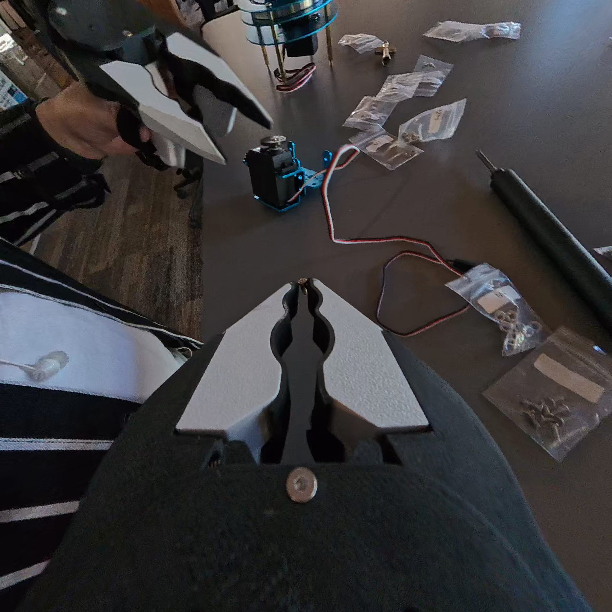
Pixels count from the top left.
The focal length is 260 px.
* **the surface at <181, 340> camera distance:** 27.9 cm
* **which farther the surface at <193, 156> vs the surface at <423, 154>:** The surface at <193, 156>
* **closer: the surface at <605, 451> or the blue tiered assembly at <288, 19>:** The surface at <605, 451>
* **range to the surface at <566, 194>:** 19.4 cm
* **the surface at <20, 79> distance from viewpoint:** 241.5 cm
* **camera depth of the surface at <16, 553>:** 11.9 cm
